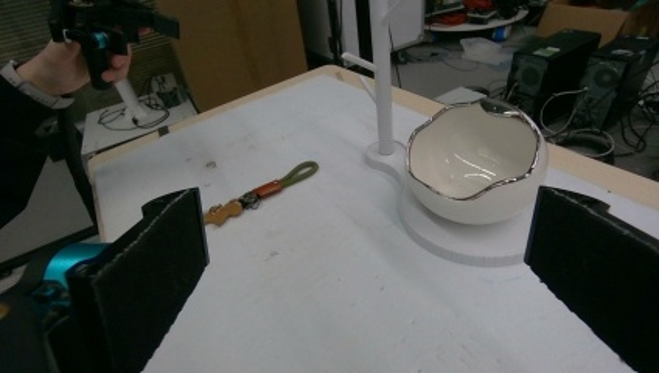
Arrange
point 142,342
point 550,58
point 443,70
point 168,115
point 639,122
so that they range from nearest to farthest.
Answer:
point 142,342 → point 550,58 → point 639,122 → point 168,115 → point 443,70

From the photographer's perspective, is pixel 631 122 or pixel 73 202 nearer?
pixel 631 122

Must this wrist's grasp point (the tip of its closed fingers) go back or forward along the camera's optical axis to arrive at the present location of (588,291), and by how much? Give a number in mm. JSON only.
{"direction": "back", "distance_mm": 40}

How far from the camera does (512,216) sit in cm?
35.3

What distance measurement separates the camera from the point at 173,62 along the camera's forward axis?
2.197m

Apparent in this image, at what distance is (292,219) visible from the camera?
418mm

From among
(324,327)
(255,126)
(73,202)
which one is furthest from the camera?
(73,202)

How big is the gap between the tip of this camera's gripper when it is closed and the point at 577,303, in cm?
6.3

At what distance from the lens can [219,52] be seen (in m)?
1.892

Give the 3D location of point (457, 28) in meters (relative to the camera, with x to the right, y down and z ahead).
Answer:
(0.950, -1.162, 2.481)

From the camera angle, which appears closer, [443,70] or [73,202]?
[73,202]

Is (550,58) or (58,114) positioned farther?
(550,58)

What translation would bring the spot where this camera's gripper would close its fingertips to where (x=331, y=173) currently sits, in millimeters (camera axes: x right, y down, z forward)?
(-5, -25, 369)

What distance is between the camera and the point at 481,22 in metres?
2.479

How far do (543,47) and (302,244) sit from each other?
63.59 inches

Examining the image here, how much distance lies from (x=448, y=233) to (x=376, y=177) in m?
0.138

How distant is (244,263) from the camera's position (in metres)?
0.374

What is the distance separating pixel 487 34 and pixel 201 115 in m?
2.540

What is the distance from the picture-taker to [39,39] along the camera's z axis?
1871 millimetres

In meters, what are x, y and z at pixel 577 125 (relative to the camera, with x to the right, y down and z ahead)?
(1.129, -0.277, 1.523)

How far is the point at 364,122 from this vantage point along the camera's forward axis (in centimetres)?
58.5

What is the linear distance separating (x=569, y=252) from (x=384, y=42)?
14.02 inches

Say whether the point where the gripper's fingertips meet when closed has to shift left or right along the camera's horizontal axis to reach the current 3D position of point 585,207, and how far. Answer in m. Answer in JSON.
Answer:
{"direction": "right", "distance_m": 0.046}

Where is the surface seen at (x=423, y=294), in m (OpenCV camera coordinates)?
(0.088, 0.101, 0.314)

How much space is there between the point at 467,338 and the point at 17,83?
0.588 meters

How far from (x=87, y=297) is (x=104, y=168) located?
2.109ft

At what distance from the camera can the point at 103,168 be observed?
1.931 feet
